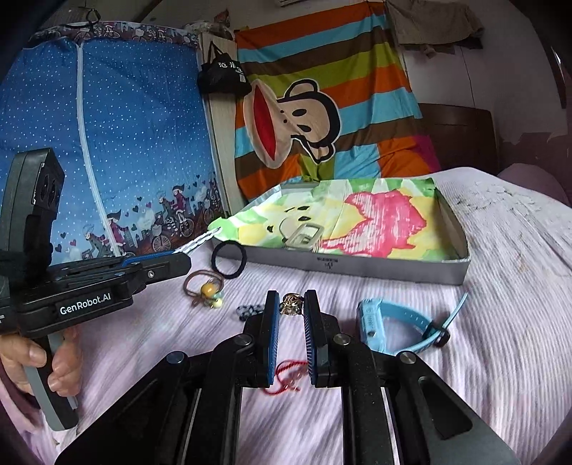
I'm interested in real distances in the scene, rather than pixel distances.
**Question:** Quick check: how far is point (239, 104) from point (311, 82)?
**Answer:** About 55.3 cm

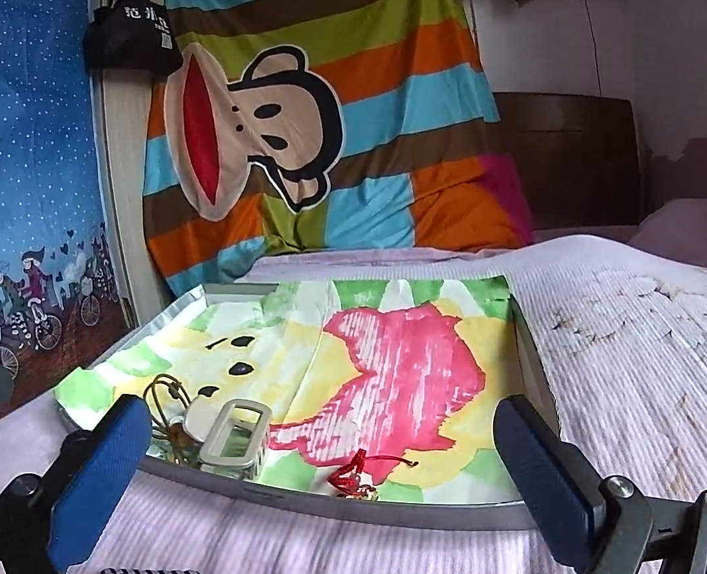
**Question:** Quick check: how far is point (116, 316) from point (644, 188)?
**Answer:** About 207.2 cm

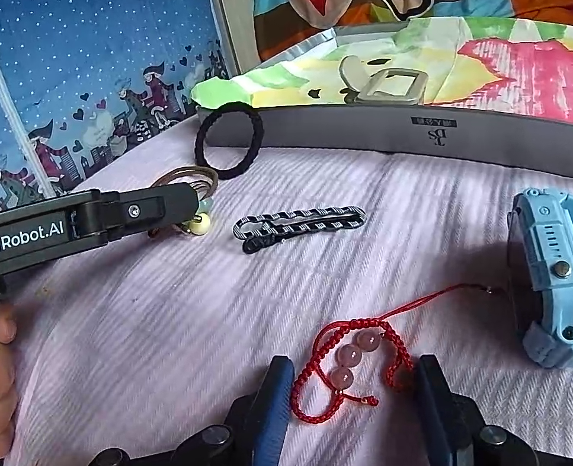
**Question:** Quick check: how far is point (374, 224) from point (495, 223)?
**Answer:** About 5.1 cm

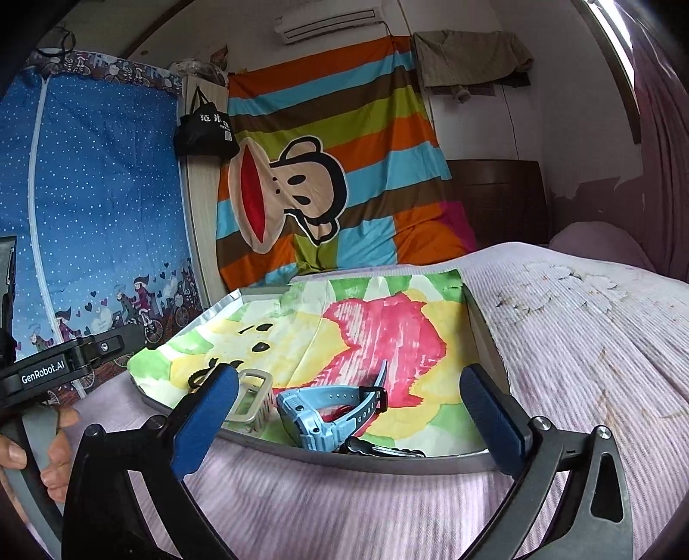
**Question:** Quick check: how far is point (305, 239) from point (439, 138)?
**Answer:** About 102.6 cm

